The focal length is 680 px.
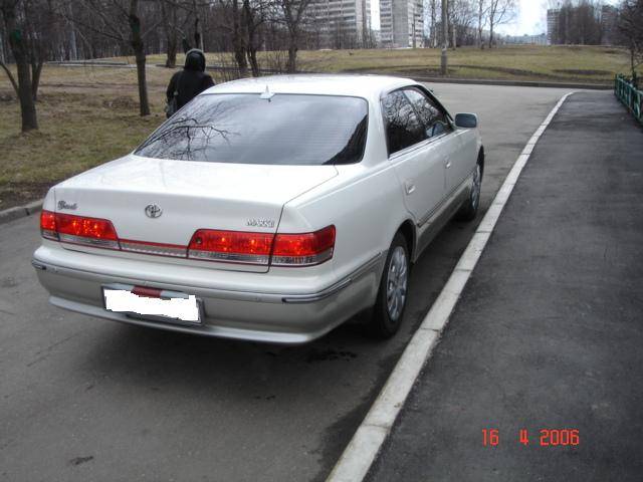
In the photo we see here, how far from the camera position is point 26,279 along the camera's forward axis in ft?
18.7

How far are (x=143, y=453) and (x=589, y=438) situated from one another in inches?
80.8

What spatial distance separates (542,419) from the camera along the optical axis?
329cm

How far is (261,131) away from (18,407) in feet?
6.95

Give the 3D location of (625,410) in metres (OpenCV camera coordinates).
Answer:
(1.50, 0.84, 3.35)

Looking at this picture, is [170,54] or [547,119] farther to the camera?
[170,54]

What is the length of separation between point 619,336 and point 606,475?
157cm

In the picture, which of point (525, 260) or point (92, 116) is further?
point (92, 116)

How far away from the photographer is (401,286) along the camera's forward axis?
440 centimetres

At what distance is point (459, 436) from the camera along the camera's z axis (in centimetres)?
316

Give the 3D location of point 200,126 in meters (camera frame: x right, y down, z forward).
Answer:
(-0.82, -0.78, 4.56)

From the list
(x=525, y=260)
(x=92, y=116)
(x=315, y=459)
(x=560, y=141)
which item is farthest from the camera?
(x=92, y=116)

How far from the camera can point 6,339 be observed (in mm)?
4445

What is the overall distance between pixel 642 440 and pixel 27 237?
20.2 feet

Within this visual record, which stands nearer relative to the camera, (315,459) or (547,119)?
(315,459)

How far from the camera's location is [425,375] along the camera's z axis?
149 inches

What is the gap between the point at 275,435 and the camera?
127 inches

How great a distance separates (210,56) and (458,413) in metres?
40.8

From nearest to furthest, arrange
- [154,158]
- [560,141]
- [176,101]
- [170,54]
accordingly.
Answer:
[154,158] < [176,101] < [560,141] < [170,54]

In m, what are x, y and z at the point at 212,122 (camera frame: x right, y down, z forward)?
(-0.73, -0.80, 4.54)

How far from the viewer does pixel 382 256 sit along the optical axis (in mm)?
3943

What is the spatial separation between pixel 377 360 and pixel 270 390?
69cm

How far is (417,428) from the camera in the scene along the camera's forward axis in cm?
324
